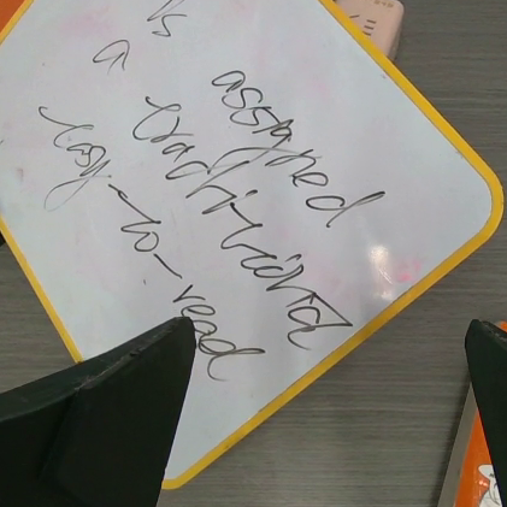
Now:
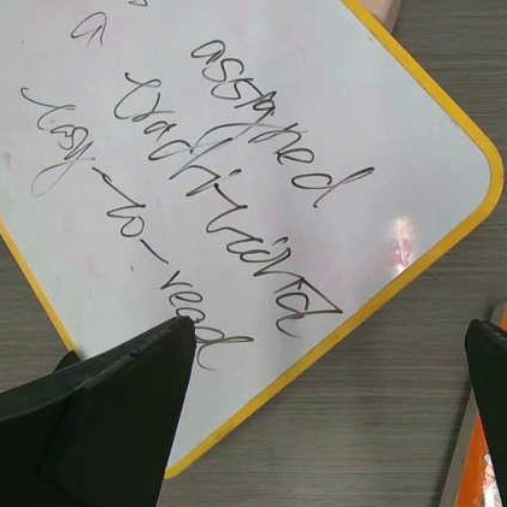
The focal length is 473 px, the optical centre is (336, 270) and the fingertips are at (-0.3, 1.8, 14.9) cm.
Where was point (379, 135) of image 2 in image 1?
[390, 162]
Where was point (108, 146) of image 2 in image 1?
[126, 165]
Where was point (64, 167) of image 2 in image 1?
[79, 184]
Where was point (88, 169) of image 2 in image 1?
[104, 186]
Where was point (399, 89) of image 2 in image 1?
[409, 122]
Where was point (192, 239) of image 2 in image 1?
[206, 254]
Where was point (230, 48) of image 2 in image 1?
[250, 79]
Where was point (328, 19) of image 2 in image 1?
[343, 57]
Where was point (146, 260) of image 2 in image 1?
[159, 274]
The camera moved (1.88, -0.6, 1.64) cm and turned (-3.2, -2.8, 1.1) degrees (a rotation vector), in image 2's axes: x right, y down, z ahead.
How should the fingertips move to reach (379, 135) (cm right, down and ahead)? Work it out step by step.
In image 1: (390, 162)
Lens distortion: small
Without the rotation = (390, 162) rotated by (3.2, 2.8, -1.1) degrees = (412, 132)
Parallax in x = 412 - 379 = 33 px
Pixels from centre = 412 - 336 = 76 px
Depth = (focal length * move right - pixels from centre * move ahead) / parallax = (473 * 1.88 - 76 * 1.64) / 33 = (889.24 - 124.64) / 33 = 764.6 / 33 = 23.2 cm
Right of the camera = (x - centre x) * depth / focal length = (379 - 336) * 23.2 / 473 = 2.1 cm
Down from the camera = (y - centre y) * depth / focal length = (135 - 270) * 23.2 / 473 = -6.6 cm
From the fingertips = (right, down, depth) - fingertips = (2.1, -6.6, 23.2) - (-0.3, 1.8, 14.9) = (2.4, -8.4, 8.3) cm
Would the fingertips close on that exact spot? no
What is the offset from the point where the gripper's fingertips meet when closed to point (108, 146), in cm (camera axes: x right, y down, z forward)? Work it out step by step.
In image 1: (126, 165)
Lens distortion: small
Without the rotation = (126, 165) rotated by (3.2, 2.8, -1.1) degrees = (148, 143)
Parallax in x = 148 - 108 = 40 px
Pixels from centre = 148 - 336 = -188 px
Depth = (focal length * move right - pixels from centre * move ahead) / parallax = (473 * 1.88 - (-188) * 1.64) / 40 = (889.24 - (-308.32)) / 40 = 1197.56 / 40 = 29.9 cm
Right of the camera = (x - centre x) * depth / focal length = (108 - 336) * 29.9 / 473 = -14.4 cm
Down from the camera = (y - centre y) * depth / focal length = (146 - 270) * 29.9 / 473 = -7.8 cm
From the fingertips = (right, down, depth) - fingertips = (-14.4, -7.8, 29.9) - (-0.3, 1.8, 14.9) = (-14.1, -9.6, 15.0) cm
Would the fingertips close on that exact spot? no
